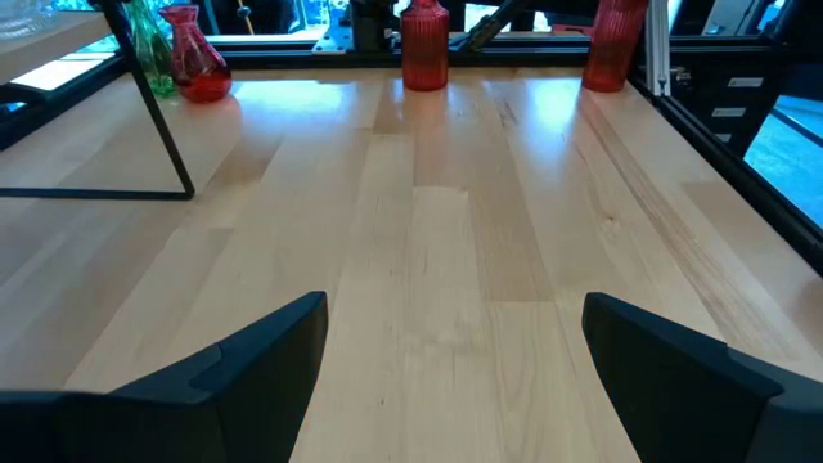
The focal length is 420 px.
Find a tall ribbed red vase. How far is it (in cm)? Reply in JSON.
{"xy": [610, 32], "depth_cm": 48.6}
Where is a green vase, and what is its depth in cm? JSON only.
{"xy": [152, 49], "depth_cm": 51.2}
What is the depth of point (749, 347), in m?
0.237
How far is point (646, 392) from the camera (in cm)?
8.2
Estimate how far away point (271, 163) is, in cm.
40.1
